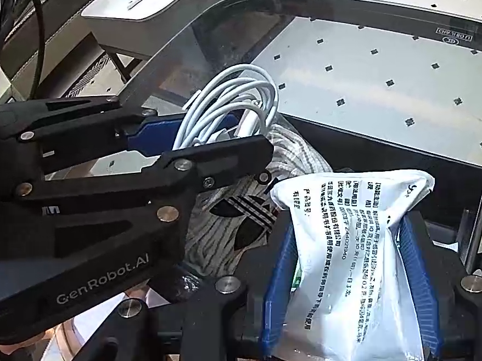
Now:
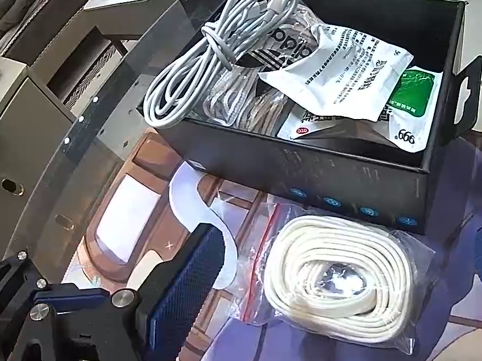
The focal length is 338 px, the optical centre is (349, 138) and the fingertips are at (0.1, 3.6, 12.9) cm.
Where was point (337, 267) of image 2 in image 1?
out of view
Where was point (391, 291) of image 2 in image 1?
out of view
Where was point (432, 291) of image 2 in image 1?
out of view
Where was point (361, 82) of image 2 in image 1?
[376, 288]
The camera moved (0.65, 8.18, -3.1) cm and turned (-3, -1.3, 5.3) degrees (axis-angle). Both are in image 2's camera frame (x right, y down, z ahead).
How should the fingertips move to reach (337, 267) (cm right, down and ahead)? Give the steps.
Same point in image 1: out of view, so can't triangulate
Depth by eye ~ 16.7 cm
Right of the camera ~ -0.6 cm
Down from the camera ~ 6.7 cm
From the fingertips = (right, down, depth) - fingertips = (-0.6, 6.7, 16.7) - (0.1, 3.6, 12.9) = (-0.7, 3.1, 3.8) cm
Is that point where the fingertips would close? no
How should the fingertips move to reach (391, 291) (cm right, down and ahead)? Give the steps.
Same point in image 1: out of view, so can't triangulate
Depth by eye ~ 15.0 cm
Right of the camera ~ 2.0 cm
Down from the camera ~ 7.3 cm
From the fingertips = (right, down, depth) - fingertips = (2.0, 7.3, 15.0) - (0.1, 3.6, 12.9) = (1.9, 3.7, 2.1) cm
Is that point where the fingertips would close? no
